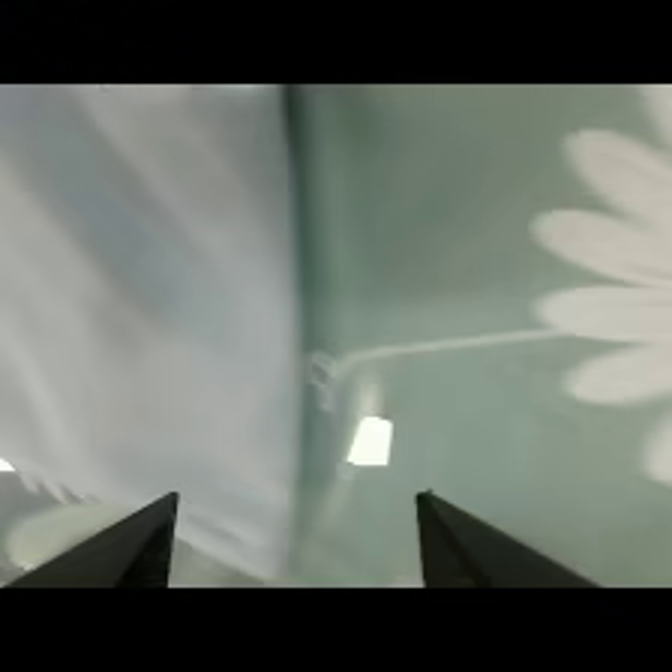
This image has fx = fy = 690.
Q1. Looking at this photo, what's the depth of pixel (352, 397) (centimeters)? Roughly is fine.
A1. Looks like 21 centimeters.

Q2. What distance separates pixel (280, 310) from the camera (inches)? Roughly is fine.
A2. Looks like 8 inches.

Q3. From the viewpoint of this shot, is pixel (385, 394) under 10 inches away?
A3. yep

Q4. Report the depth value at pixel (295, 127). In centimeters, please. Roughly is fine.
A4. Depth: 18 centimeters.

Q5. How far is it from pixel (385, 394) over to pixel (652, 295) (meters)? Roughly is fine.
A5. Approximately 0.08 meters.

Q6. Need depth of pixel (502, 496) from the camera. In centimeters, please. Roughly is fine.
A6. Estimated at 20 centimeters.

